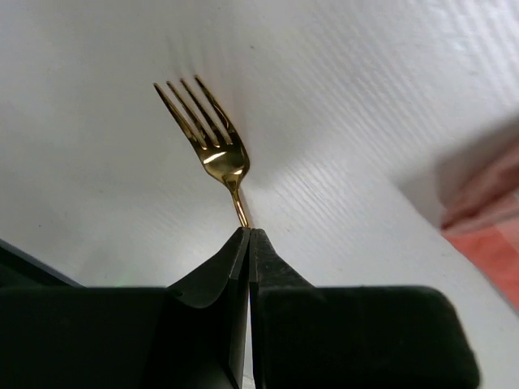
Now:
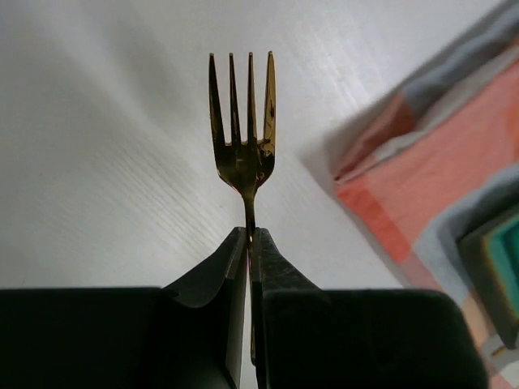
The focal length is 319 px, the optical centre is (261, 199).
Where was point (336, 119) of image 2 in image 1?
[457, 131]
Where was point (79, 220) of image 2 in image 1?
[141, 231]
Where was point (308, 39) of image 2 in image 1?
[421, 13]
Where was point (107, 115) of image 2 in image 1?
[154, 130]
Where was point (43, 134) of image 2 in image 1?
[96, 150]
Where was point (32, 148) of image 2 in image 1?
[89, 164]
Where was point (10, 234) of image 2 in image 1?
[86, 237]
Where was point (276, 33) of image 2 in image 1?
[367, 10]
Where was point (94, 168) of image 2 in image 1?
[148, 184]
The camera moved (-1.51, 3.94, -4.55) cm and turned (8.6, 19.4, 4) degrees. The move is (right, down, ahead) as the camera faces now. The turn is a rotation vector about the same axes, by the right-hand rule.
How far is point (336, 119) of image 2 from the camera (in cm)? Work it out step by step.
Match in image 1: (457, 131)
Lens distortion: small
Corrected for the turn = (457, 131) rotated by (-8.6, -19.4, -4) degrees = (325, 178)
Shift in y = 178 - 119 = 59 px
Pixels from centre = 178 - 199 = -21 px
Depth = (focal length * move down - pixels from centre * move ahead) / shift = (319 * 3.94 - (-21) * (-4.55)) / 59 = (1256.86 - 95.55) / 59 = 1161.31 / 59 = 19.7 cm
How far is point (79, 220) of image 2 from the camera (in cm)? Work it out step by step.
Match in image 1: (141, 231)
Lens distortion: small
Corrected for the turn = (141, 231) rotated by (-8.6, -19.4, -4) degrees = (-9, 309)
Shift in y = 309 - 220 = 89 px
Pixels from centre = 309 - 199 = 110 px
Depth = (focal length * move down - pixels from centre * move ahead) / shift = (319 * 3.94 - 110 * (-4.55)) / 89 = (1256.86 - (-500.5)) / 89 = 1757.36 / 89 = 19.7 cm
